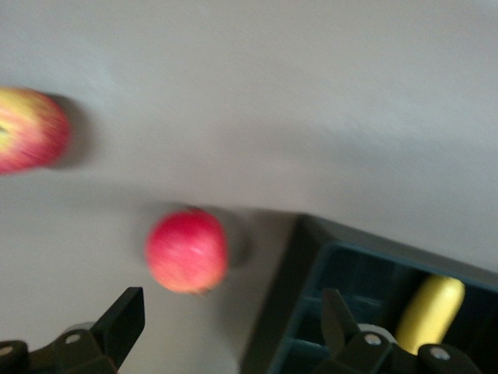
Distance and direction, both horizontal and vertical, from the gripper's aim to the apple near <28, 128>?
=> left 6.5 inches, up 4.1 inches
Compute the distance along the gripper's forward axis from the finger tips to the apple near <28, 128>.
=> approximately 3.1 inches
